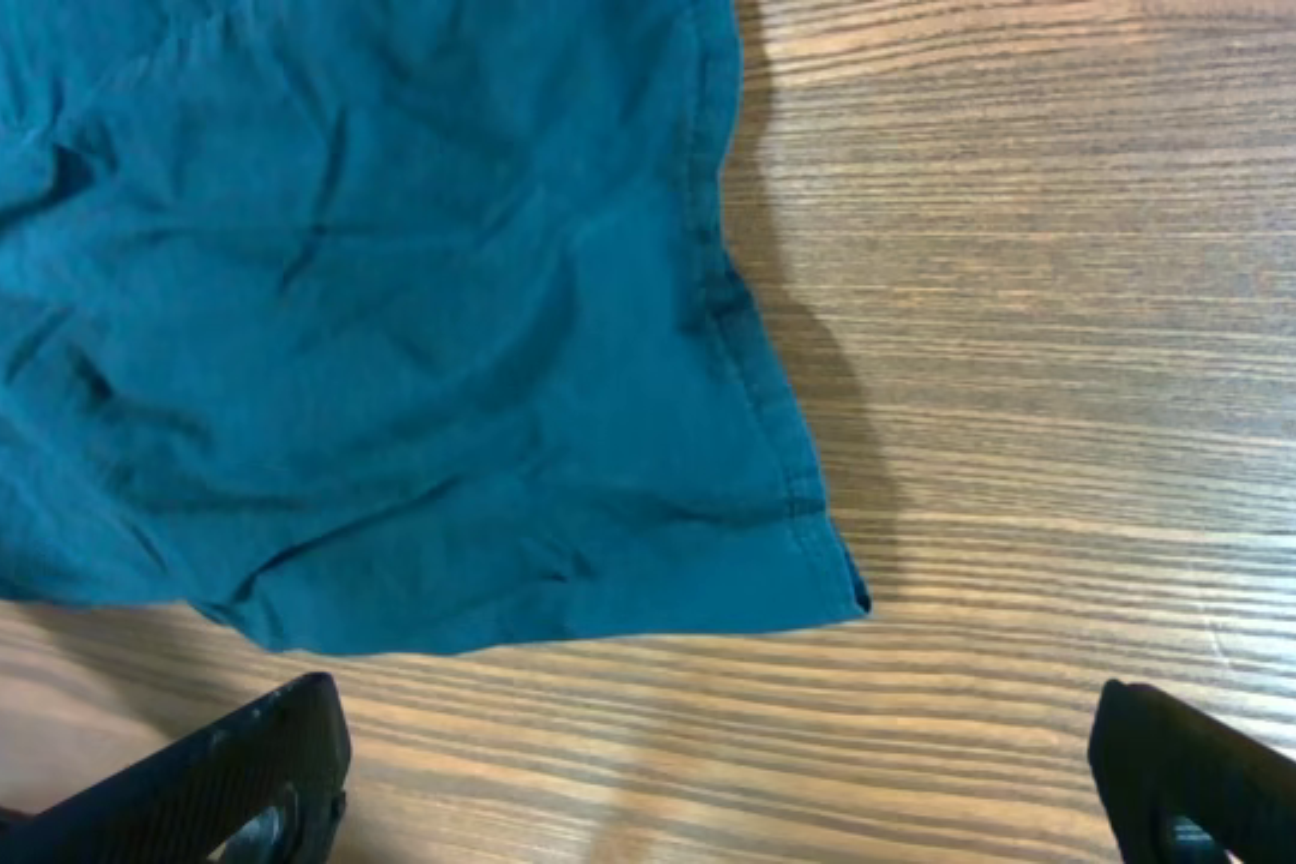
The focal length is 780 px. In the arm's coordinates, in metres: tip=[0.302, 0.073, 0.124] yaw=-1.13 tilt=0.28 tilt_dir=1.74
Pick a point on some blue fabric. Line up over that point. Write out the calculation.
Blue fabric: at (390, 409)
Spot straight below the gripper: (872, 392)
Offset right in the image ≈ -0.159 m
Offset up in the image ≈ -0.018 m
Image right, in the arm's axes = (cos(yaw), sin(yaw)) = (cos(-1.13), sin(-1.13)) = (0.427, -0.904)
Image up, in the arm's axes = (-sin(yaw), cos(yaw)) = (0.904, 0.427)
Move = offset right × image right + offset up × image up = -0.159 × (0.427, -0.904) + (-0.018) × (0.904, 0.427) = (-0.084, 0.136) m
Target = tip + move = (0.302, 0.073) + (-0.084, 0.136) = (0.218, 0.209) m
Distance to move = √((-0.084)² + 0.136²) = 0.160 m
Lined up before the move (within 0.02 m)? 0.160 ≥ 0.02, so no
